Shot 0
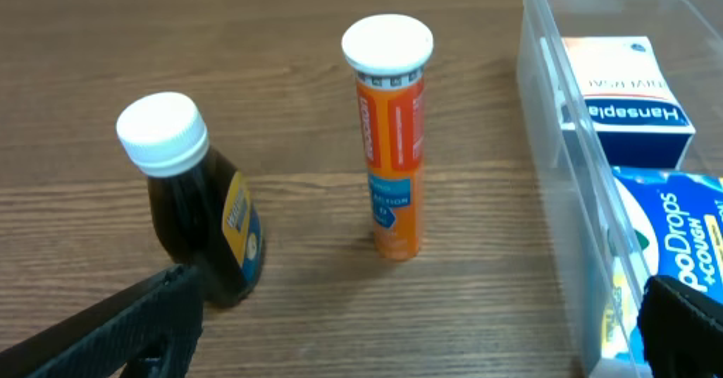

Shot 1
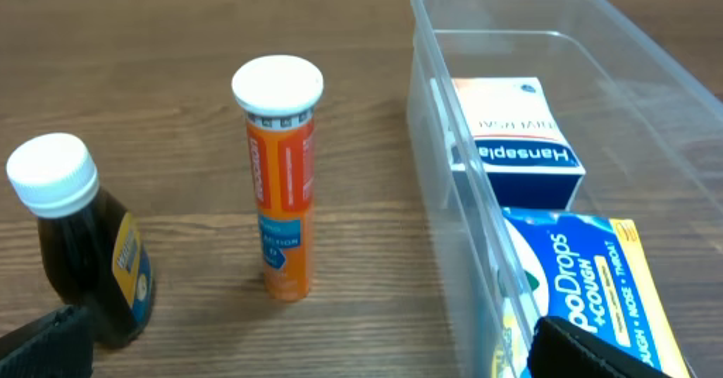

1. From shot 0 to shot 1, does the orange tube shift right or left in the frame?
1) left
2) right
1)
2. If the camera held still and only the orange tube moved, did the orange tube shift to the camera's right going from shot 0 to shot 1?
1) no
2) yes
1)
